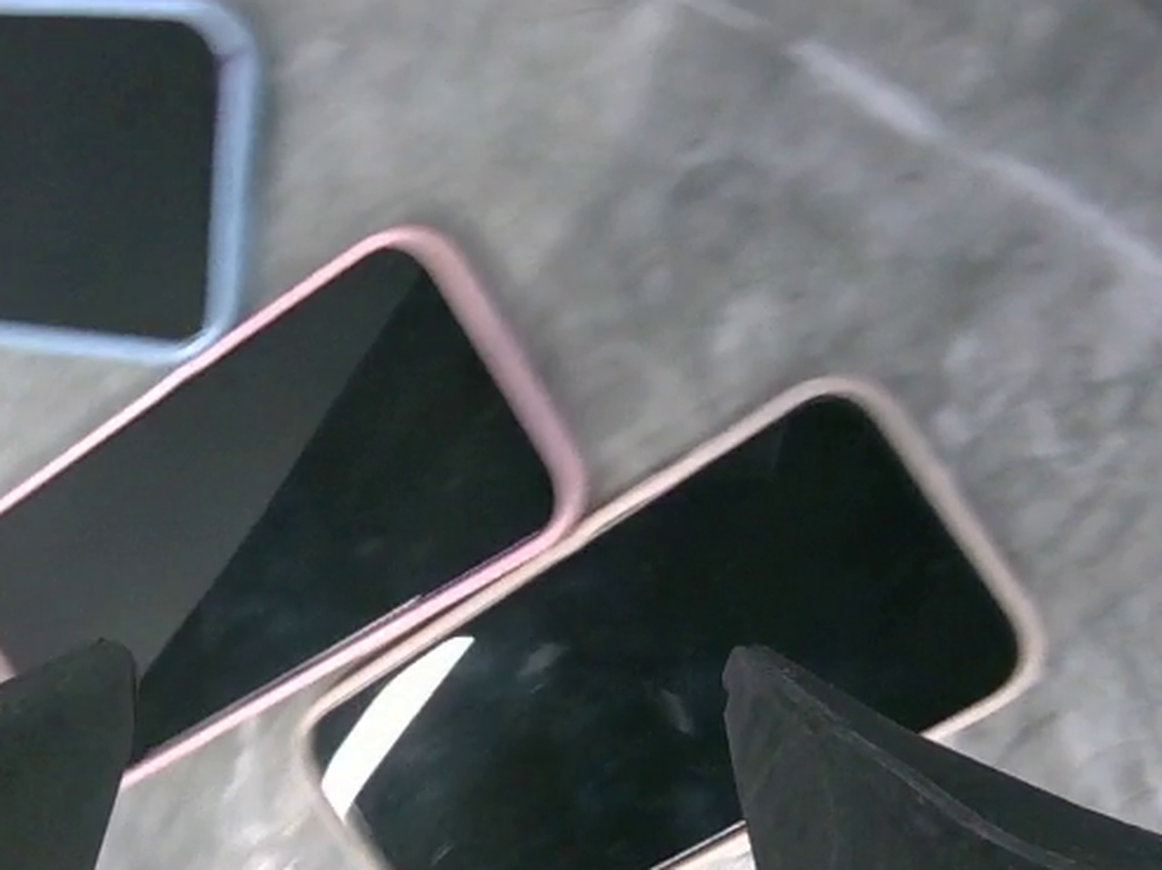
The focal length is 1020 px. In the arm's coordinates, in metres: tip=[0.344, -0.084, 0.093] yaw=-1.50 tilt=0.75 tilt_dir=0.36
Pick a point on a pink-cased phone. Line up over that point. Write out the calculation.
Pink-cased phone: at (419, 243)
Going straight down, the gripper lands at: (527, 573)
Error right in the image ≈ -0.023 m
Error up in the image ≈ 0.070 m
Image right, in the arm's axes = (cos(yaw), sin(yaw)) = (cos(-1.50), sin(-1.50)) = (0.071, -0.997)
Image up, in the arm's axes = (-sin(yaw), cos(yaw)) = (0.997, 0.071)
Move = error right × image right + error up × image up = -0.023 × (0.071, -0.997) + 0.070 × (0.997, 0.071) = (0.068, 0.028) m
Goal = tip + move = (0.344, -0.084) + (0.068, 0.028) = (0.412, -0.056) m
Distance to move = √(0.068² + 0.028²) = 0.074 m
Lined up before the move (within 0.02 m)? 0.074 ≥ 0.02, so no
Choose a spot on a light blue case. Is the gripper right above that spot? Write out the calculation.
Light blue case: at (212, 27)
Going straight down, the gripper lands at: (527, 573)
Error right in the image ≈ -0.067 m
Error up in the image ≈ 0.115 m
Image right, in the arm's axes = (cos(yaw), sin(yaw)) = (cos(-1.50), sin(-1.50)) = (0.071, -0.997)
Image up, in the arm's axes = (-sin(yaw), cos(yaw)) = (0.997, 0.071)
Move = error right × image right + error up × image up = -0.067 × (0.071, -0.997) + 0.115 × (0.997, 0.071) = (0.110, 0.075) m
Goal = tip + move = (0.344, -0.084) + (0.110, 0.075) = (0.454, -0.009) m
Distance to move = √(0.110² + 0.075²) = 0.133 m
Lined up (within 0.02 m)? 0.133 ≥ 0.02, so no
